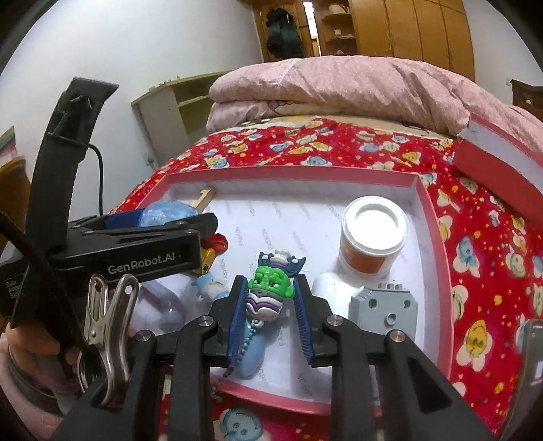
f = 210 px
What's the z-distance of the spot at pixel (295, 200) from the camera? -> Roughly 20.0 centimeters
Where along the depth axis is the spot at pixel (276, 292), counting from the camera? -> Roughly 11.0 centimeters
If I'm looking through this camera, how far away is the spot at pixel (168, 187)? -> Roughly 24.1 centimeters
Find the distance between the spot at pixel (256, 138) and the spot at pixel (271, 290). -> Roughly 36.4 centimeters
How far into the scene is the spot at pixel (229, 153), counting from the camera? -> Roughly 36.2 centimeters
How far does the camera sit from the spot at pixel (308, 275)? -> Roughly 14.4 centimeters
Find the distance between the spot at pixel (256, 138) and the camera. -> Roughly 40.1 centimeters
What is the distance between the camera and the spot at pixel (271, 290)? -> Roughly 11.0 centimeters
